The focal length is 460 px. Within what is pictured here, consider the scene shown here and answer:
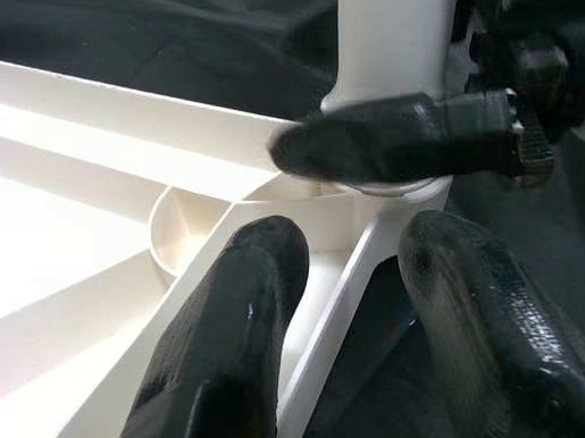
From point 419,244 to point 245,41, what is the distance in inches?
10.30

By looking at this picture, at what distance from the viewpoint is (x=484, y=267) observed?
0.219 ft

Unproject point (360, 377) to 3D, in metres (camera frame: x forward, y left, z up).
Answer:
(0.159, -0.024, -0.055)

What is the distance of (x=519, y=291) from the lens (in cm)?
6.2

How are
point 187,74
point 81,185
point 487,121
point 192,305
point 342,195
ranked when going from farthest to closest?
point 187,74 → point 81,185 → point 342,195 → point 487,121 → point 192,305

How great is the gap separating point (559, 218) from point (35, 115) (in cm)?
29.3

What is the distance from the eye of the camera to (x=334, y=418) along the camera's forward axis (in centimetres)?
15.1

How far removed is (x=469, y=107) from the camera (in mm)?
114

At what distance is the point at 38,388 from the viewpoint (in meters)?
0.17

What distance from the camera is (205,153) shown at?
0.769 ft

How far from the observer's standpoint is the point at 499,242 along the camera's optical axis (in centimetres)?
7.4

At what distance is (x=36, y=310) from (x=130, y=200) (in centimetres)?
6.7

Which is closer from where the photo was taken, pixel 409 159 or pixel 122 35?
pixel 409 159

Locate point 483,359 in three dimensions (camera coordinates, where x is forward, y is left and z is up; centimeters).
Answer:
(6.0, -2.5, -1.9)

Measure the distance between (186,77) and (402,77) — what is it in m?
0.19

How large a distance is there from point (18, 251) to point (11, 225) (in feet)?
0.07

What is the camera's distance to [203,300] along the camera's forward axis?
6.8 cm

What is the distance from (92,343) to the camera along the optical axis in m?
0.18

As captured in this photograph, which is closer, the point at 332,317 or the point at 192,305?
the point at 192,305

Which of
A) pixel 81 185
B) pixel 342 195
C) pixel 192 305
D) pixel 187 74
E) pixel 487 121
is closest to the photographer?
pixel 192 305

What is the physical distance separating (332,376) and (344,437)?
2.0 cm

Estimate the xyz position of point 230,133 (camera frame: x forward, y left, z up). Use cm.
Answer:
(22.0, 3.0, 4.1)
